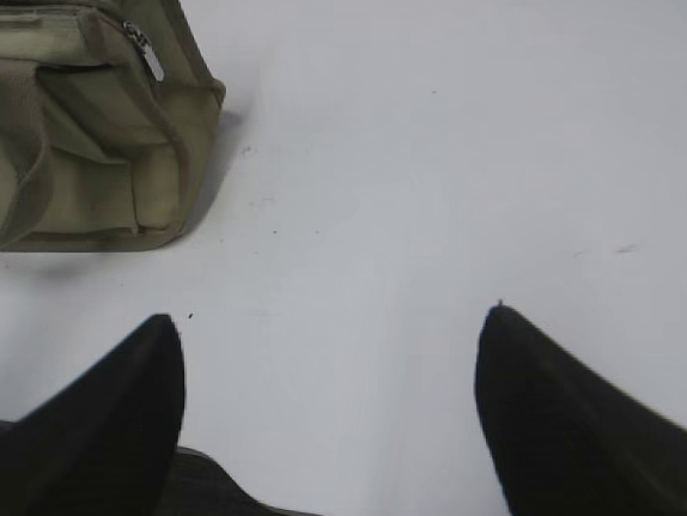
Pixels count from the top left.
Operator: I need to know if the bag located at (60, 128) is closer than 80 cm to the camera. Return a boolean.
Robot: True
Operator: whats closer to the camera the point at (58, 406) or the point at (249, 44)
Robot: point at (58, 406)
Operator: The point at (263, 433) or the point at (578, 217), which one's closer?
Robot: point at (263, 433)
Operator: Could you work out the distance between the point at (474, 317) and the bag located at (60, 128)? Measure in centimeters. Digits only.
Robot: 28.7
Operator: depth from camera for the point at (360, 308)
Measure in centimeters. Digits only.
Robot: 39.1
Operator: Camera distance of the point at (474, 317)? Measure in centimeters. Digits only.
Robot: 37.8
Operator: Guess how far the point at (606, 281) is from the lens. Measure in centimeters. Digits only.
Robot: 38.2
